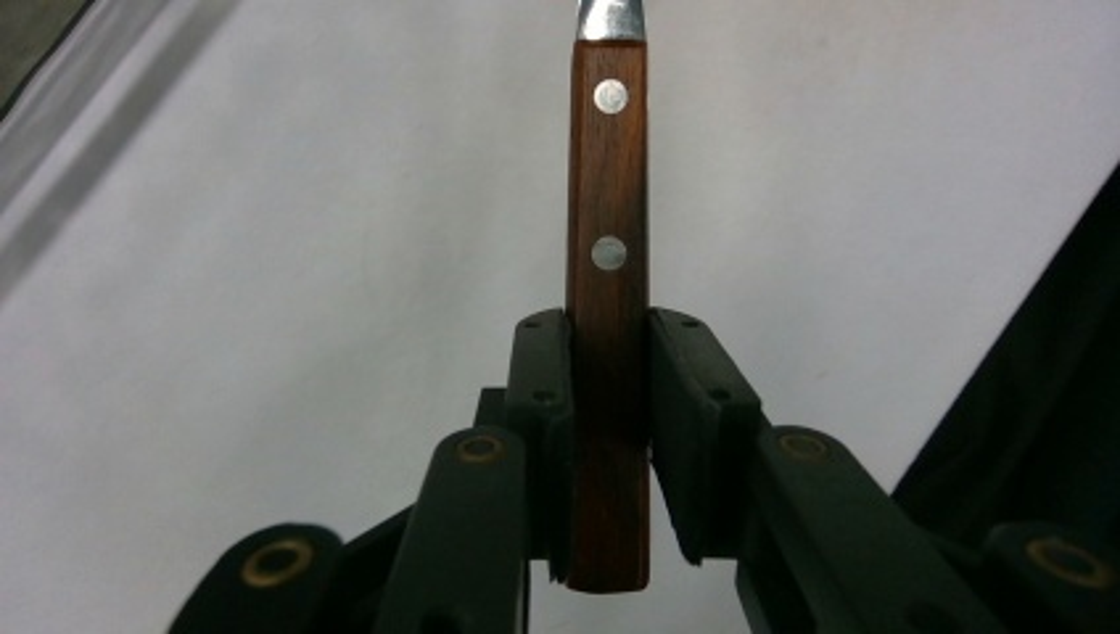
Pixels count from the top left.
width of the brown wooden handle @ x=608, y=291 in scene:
1.1 centimeters
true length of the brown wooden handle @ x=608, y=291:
8.4 centimeters
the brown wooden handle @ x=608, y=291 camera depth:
8.8 centimeters
